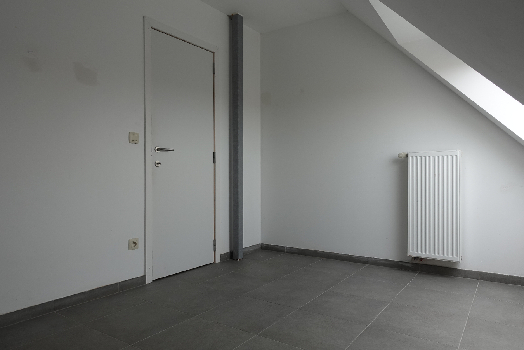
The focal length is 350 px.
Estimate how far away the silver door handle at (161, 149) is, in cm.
286.6
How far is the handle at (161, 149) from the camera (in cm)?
286.6
